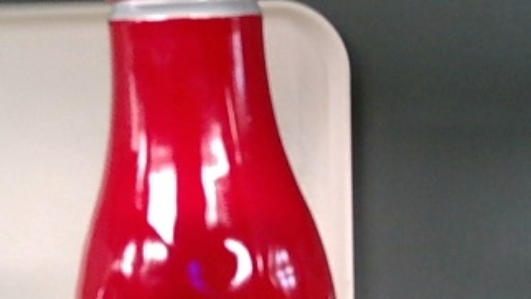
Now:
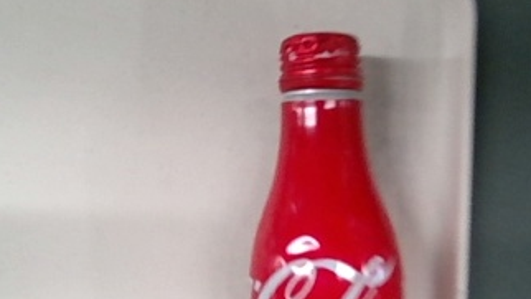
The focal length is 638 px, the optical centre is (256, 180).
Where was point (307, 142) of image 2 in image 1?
moved
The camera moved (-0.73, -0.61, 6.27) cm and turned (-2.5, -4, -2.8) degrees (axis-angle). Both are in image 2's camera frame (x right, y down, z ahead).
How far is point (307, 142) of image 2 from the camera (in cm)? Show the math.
In image 1: it moved, so can't triangulate
Estimated depth ≈ 20.7 cm
